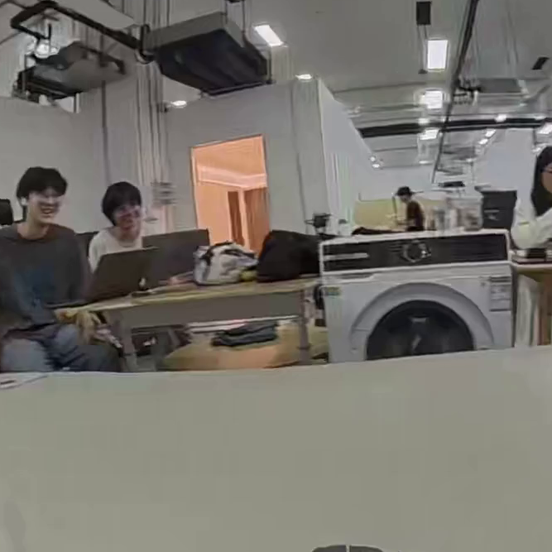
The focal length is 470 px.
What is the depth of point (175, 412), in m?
0.864
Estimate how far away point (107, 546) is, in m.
0.441
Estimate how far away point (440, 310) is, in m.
1.462
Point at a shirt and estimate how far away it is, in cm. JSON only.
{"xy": [33, 276], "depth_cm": 170.2}
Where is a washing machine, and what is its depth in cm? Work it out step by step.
Location: (424, 290)
Edge pixels: (324, 301), (512, 284)
Apparent size = √((512 − 324)² + (301 − 284)²) = 189 px
Physical size ≈ 59.0 cm
Depth = focal length × physical size ÷ apparent size = 470 × 59.0 ÷ 189 = 146.7 cm
